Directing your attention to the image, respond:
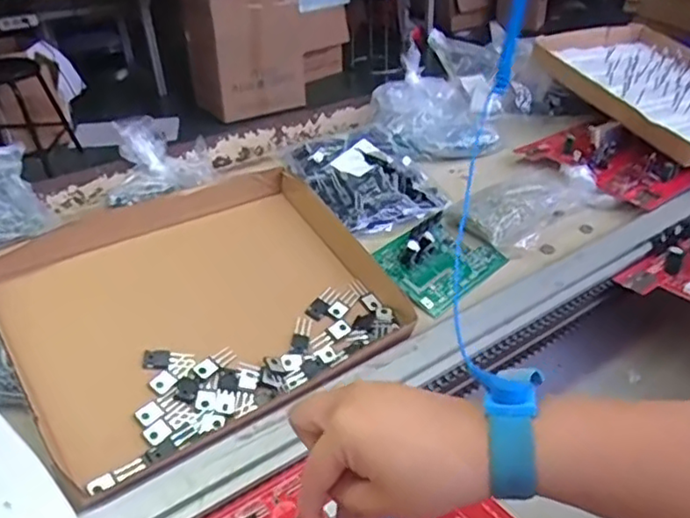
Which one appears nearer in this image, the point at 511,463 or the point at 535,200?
the point at 511,463

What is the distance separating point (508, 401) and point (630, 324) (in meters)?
0.433

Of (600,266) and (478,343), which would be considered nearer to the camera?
(478,343)

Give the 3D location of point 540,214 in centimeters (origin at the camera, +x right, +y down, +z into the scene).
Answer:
(22.8, -5.2, 74.3)

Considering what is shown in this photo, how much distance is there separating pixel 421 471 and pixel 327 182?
528mm

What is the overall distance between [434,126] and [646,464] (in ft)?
2.271

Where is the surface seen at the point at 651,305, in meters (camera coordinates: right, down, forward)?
(0.313, 0.047, 0.648)

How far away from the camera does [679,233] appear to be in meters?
0.708

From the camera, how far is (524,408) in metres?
0.295

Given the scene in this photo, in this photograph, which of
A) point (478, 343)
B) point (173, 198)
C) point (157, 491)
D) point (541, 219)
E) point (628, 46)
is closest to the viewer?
point (157, 491)

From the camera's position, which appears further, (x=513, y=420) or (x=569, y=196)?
(x=569, y=196)

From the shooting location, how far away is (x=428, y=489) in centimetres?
29.6

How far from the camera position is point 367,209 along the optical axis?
74.8 centimetres

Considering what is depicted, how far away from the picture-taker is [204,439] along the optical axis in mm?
479

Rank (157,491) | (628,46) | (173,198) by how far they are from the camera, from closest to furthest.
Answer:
(157,491) → (173,198) → (628,46)

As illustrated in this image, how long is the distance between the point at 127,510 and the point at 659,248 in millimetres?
583

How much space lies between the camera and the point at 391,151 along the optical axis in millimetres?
829

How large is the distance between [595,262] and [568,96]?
16.89 inches

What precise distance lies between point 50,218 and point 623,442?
25.07 inches

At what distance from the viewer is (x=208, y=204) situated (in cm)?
65.4

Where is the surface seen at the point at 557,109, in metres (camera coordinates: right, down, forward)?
(0.352, -0.249, 1.057)

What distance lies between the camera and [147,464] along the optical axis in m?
0.463

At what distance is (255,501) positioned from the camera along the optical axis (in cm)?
44.0
